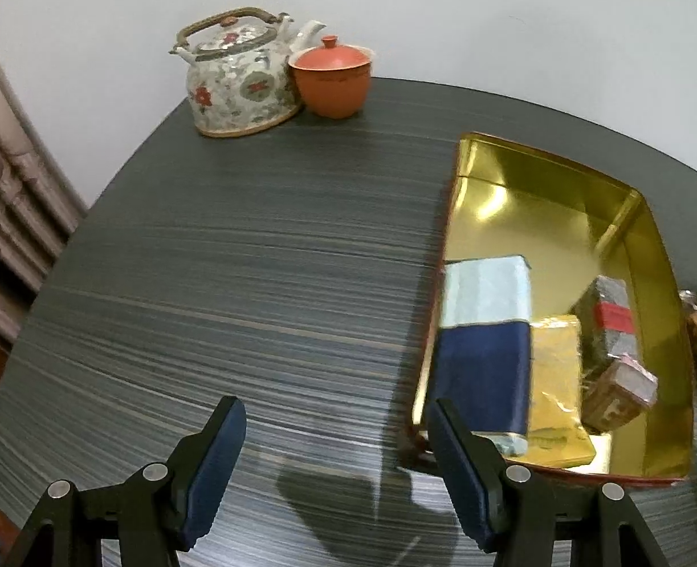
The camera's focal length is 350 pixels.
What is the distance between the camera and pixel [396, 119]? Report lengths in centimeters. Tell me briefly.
Roughly 35.2 cm.

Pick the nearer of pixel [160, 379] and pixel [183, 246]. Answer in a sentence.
Pixel [160, 379] is closer.

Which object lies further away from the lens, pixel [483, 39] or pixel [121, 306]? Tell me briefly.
Farther: pixel [483, 39]

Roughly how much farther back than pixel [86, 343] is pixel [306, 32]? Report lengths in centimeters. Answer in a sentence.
My estimate is 11.7 cm.

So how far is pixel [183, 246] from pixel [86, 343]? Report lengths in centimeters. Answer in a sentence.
The distance is about 11.1 cm.

